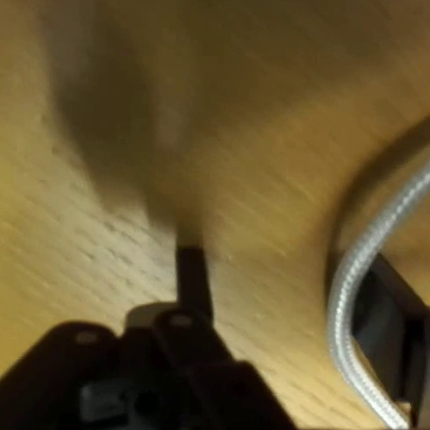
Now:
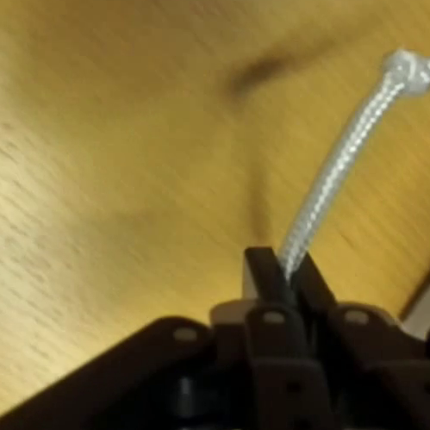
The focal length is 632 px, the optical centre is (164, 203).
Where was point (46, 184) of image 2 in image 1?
hidden
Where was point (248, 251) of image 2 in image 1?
on the gripper
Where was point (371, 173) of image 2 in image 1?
out of view
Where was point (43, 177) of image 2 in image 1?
hidden
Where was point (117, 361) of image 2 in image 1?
on the gripper
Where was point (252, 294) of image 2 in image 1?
on the gripper
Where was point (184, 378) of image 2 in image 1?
on the gripper
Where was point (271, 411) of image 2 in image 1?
on the gripper
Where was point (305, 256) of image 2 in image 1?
on the gripper
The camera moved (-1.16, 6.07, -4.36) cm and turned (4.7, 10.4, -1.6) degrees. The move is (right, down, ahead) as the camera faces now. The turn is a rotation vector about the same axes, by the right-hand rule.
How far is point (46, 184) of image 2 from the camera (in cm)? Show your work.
In image 1: hidden, so can't triangulate
Estimated depth ~ 21.9 cm
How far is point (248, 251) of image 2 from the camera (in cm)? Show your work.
In image 1: it moves with the camera, so can't triangulate
Estimated depth ~ 16.7 cm
